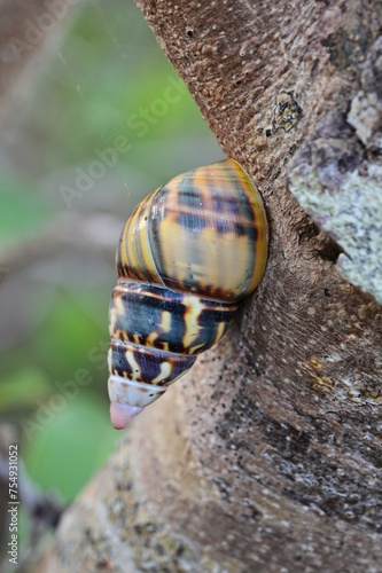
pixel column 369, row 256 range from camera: 11.4 centimetres
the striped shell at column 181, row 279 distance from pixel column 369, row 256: 3.3 centimetres
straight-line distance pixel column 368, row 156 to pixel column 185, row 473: 6.7 centimetres
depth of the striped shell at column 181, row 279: 13.2 centimetres
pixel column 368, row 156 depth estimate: 11.2 centimetres
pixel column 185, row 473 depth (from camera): 14.5 centimetres
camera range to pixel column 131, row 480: 15.4 centimetres
